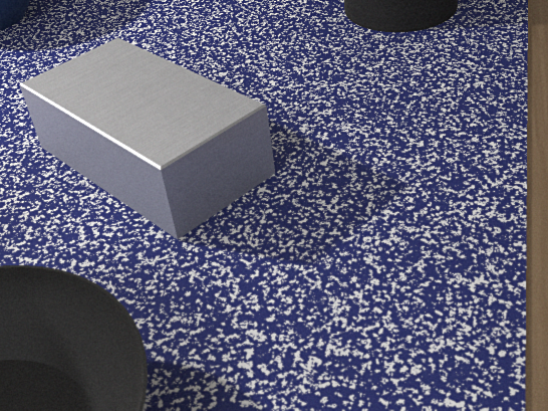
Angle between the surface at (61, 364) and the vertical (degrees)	49
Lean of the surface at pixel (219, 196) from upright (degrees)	0
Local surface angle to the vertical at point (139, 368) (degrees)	28
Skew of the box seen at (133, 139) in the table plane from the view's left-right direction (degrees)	45
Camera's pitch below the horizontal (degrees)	39
